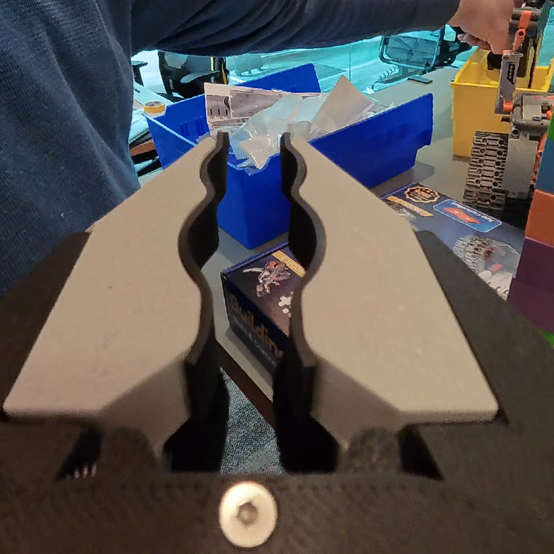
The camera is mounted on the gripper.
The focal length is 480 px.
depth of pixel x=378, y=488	5.8 centimeters
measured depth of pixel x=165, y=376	7.1 centimeters
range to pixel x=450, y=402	7.0 centimeters
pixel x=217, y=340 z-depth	41.0 centimeters
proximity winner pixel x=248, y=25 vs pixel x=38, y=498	pixel x=38, y=498
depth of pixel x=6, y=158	19.1 centimeters
